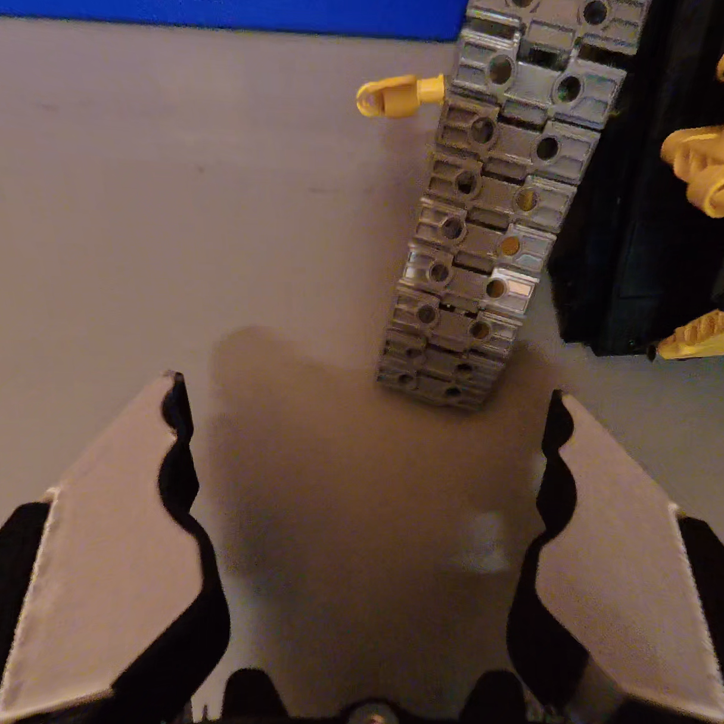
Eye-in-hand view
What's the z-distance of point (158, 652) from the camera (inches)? approximately 2.3 inches
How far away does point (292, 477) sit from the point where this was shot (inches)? approximately 6.2 inches
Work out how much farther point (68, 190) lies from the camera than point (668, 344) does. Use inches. approximately 2.6 inches
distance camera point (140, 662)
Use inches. approximately 2.3 inches
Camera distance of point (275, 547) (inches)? approximately 5.8 inches
